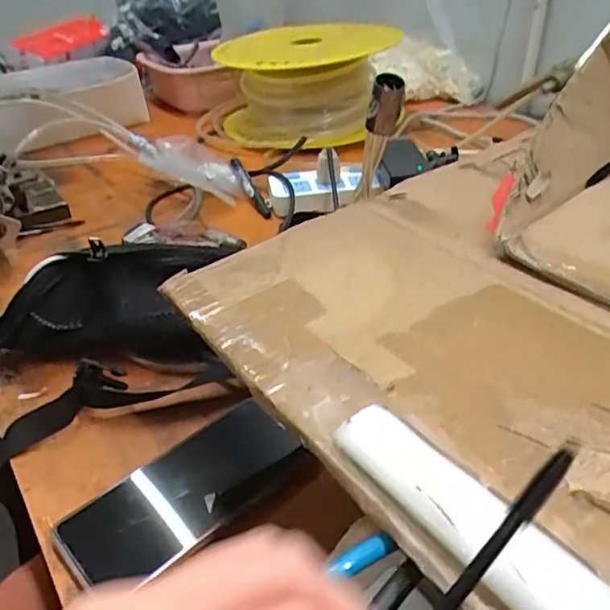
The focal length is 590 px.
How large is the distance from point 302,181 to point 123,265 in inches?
12.16

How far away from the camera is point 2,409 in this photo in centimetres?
48.2

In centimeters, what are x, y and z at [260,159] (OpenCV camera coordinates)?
(-6.7, -21.7, 88.5)

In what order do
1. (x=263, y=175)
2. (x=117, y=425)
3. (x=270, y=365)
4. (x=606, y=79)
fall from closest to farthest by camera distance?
(x=270, y=365)
(x=606, y=79)
(x=117, y=425)
(x=263, y=175)

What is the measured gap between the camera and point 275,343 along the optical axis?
30.9 centimetres

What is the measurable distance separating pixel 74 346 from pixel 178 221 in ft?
0.69

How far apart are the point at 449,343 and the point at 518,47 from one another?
2.935ft

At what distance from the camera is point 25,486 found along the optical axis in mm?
416

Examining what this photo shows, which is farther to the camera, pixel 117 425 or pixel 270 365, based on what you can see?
pixel 117 425

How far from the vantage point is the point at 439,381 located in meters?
0.27

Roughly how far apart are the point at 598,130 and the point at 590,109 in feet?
0.05

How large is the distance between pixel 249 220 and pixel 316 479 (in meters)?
0.39

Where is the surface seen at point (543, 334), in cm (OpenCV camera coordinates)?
(11.6, 1.4, 28.8)

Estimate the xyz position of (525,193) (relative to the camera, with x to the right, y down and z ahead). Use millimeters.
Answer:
(135, -68, 362)

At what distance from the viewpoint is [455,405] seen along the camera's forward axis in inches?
10.03

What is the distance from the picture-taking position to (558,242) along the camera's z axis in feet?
1.10

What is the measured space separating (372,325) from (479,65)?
88.7 centimetres

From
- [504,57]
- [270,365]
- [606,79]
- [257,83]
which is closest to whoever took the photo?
[270,365]

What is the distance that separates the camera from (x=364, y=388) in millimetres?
267

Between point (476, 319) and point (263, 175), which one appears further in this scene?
point (263, 175)

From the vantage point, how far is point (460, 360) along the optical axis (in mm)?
281

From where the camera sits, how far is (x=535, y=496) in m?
0.15

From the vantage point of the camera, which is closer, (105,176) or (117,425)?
(117,425)
